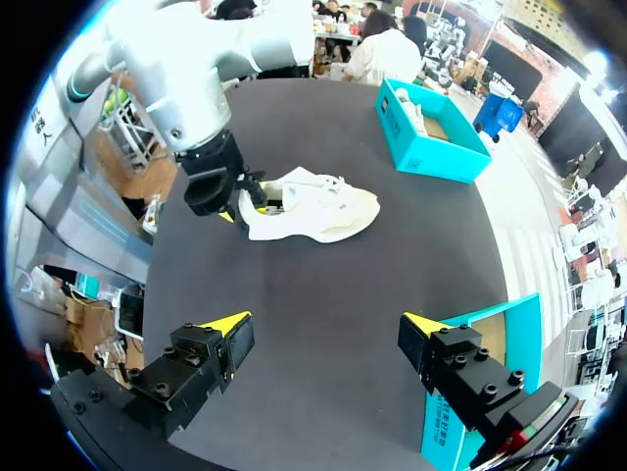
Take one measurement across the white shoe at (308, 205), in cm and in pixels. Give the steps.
Real size ≈ 12.4 cm
Edges: (307, 236), (310, 172)
Size in the image = √((310 − 307)² + (236 − 172)²) = 64 px
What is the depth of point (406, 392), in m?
0.325
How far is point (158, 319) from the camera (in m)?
0.323
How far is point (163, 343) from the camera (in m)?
0.304
